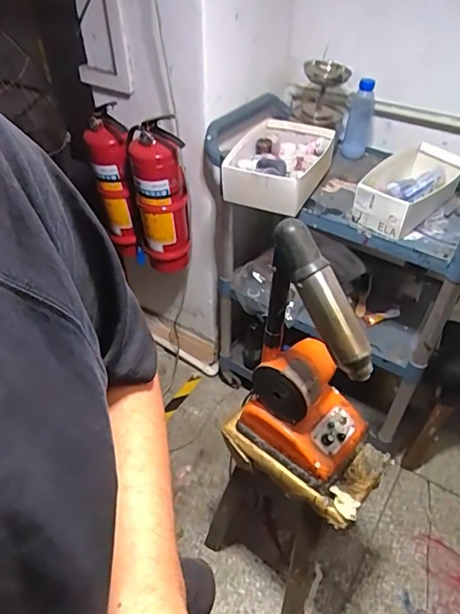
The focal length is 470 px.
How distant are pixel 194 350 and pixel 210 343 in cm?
8.2

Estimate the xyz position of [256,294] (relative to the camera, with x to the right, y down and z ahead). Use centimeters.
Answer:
(7.8, -3.7, 135.8)

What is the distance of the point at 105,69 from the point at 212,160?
39.4 cm

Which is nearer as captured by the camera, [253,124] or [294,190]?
[294,190]

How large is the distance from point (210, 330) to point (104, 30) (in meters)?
0.964

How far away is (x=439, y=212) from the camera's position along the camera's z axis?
3.796ft

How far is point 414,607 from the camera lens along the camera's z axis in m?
1.230

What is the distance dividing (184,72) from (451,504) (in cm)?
144.0

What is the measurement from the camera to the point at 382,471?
96.6 centimetres

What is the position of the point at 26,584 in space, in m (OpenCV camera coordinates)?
(-0.087, 0.119, 0.200)

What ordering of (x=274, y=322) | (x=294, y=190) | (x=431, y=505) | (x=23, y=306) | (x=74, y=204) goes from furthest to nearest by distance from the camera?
1. (x=431, y=505)
2. (x=294, y=190)
3. (x=274, y=322)
4. (x=74, y=204)
5. (x=23, y=306)

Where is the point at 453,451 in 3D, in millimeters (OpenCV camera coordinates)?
(760, 491, 1581)

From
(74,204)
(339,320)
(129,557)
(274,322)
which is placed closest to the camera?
(129,557)

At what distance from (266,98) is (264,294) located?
21.66 inches

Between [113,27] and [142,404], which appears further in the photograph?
[113,27]

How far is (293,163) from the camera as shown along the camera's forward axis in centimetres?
112.3

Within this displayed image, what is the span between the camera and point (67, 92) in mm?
1359

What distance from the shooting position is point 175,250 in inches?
53.49

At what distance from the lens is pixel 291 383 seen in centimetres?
87.7

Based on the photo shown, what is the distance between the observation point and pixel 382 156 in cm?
132.5

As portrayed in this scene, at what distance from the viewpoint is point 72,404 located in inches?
9.43

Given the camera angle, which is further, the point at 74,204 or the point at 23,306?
the point at 74,204

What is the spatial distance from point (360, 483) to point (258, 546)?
0.548m
